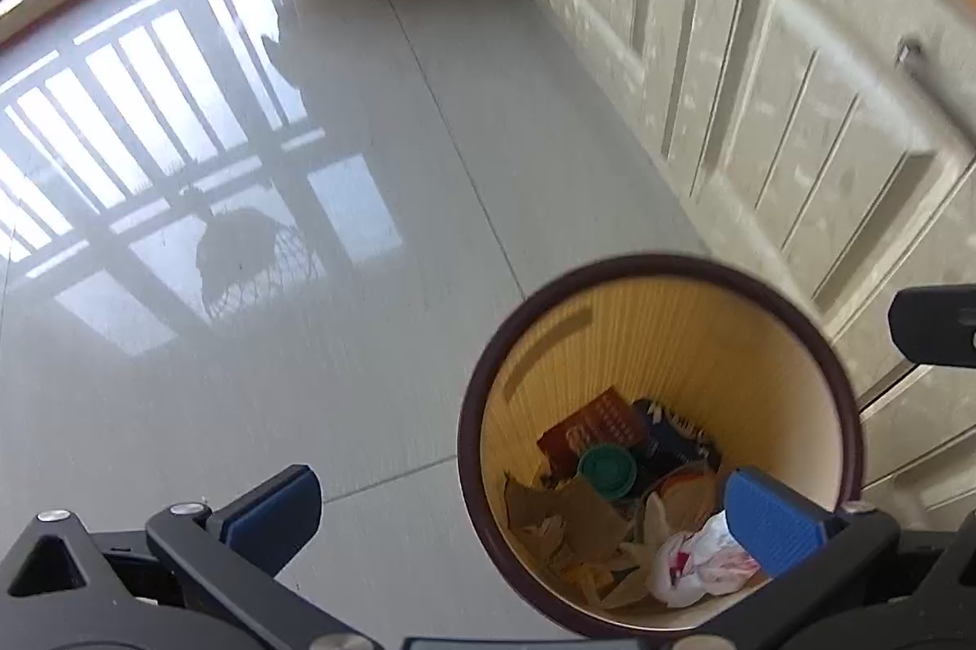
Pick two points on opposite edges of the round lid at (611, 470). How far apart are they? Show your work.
Physical span ≈ 5.2 cm
Endpoints: (587, 449), (632, 488)
Apparent span = √((632 - 587)² + (488 - 449)²) = 60 px
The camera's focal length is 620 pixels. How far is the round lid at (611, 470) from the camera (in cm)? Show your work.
Distance from the camera = focal length · physical span / apparent span = 620 · 5.2 / 60 = 53.7 cm
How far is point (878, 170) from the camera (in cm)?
34.4
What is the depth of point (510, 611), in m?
0.540
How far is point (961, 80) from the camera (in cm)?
24.4
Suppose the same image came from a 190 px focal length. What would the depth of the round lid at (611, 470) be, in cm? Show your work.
Distance from the camera = focal length · physical span / apparent span = 190 · 5.2 / 60 = 16.5 cm
